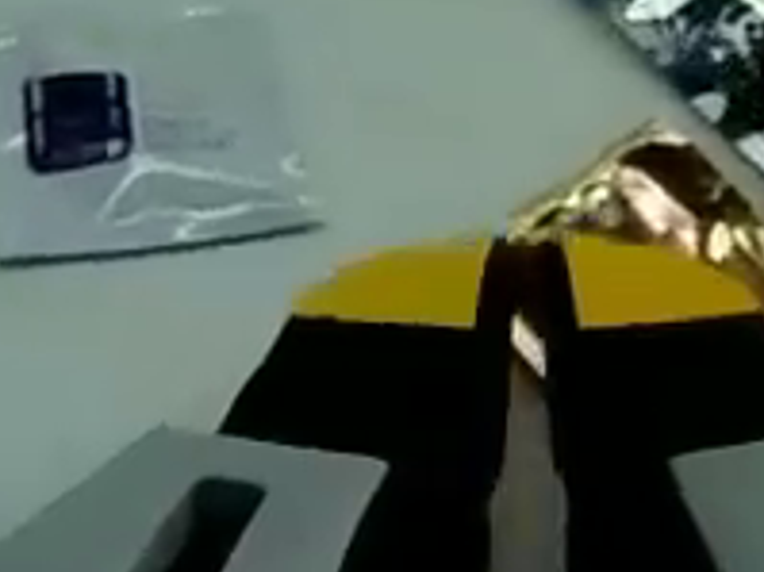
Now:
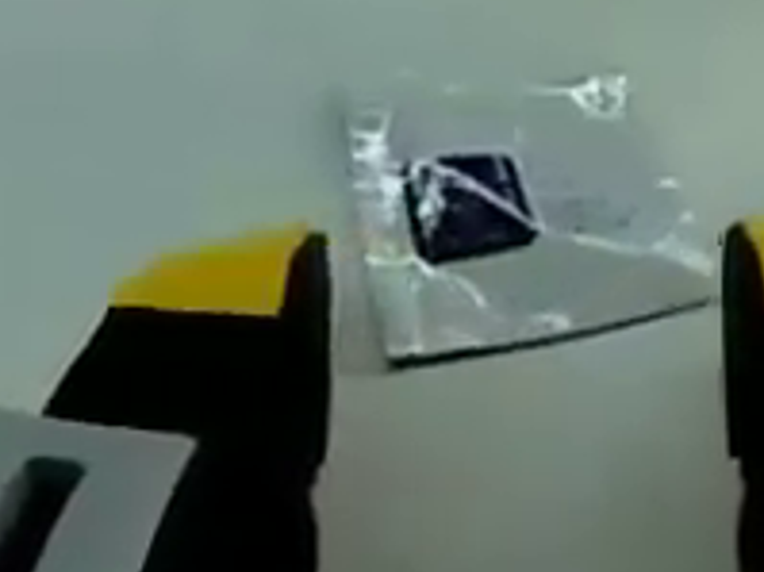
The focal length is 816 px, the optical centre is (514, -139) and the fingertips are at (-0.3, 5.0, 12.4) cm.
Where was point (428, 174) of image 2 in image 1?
[48, 92]
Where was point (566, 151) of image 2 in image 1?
[184, 74]
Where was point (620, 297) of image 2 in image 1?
[220, 213]
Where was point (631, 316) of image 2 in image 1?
[239, 233]
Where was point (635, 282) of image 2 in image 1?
[233, 199]
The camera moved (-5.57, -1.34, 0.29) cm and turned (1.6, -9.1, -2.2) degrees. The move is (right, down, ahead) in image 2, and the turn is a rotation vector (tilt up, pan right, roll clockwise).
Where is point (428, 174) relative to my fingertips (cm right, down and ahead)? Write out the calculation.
In image 1: (48, 92)
Lens distortion: too large to triangulate
Depth by eye ≈ 15.1 cm
Right of the camera ≈ -1.7 cm
Down from the camera ≈ 6.1 cm
From the fingertips = (right, down, depth) - fingertips = (-1.7, 6.1, 15.1) - (-0.3, 5.0, 12.4) = (-1.4, 1.1, 2.7) cm
Between the fingers? no
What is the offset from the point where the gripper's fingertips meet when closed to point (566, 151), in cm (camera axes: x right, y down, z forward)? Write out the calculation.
In image 1: (184, 74)
Lens distortion: too large to triangulate
Depth by eye ≈ 16.2 cm
Right of the camera ≈ 1.1 cm
Down from the camera ≈ 6.0 cm
From the fingertips = (right, down, depth) - fingertips = (1.1, 6.0, 16.2) - (-0.3, 5.0, 12.4) = (1.4, 1.0, 3.8) cm
Between the fingers? no
